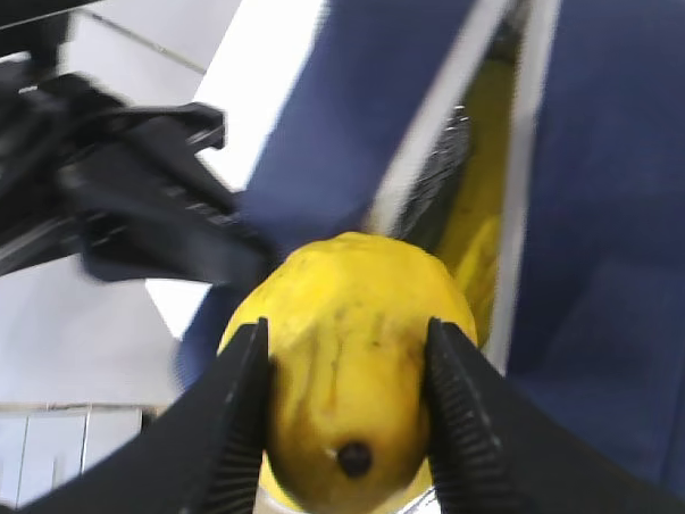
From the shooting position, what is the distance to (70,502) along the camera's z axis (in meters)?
0.062

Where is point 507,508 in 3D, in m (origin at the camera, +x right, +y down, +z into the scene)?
(0.019, 0.029, 0.065)

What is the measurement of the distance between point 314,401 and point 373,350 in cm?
1.5

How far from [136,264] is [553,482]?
19.0 centimetres

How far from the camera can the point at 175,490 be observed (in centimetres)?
6.4

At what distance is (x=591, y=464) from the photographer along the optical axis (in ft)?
0.227

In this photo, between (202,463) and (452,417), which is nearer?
(202,463)

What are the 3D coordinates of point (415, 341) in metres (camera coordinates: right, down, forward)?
(0.015, 0.017, 0.114)

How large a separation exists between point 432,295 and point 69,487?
0.269ft

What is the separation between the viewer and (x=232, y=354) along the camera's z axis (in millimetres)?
101

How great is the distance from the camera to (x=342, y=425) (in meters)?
0.096

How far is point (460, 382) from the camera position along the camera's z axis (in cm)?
9.1

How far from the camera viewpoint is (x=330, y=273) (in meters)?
0.122

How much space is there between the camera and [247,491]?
0.302ft

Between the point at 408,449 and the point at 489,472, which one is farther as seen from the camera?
the point at 408,449
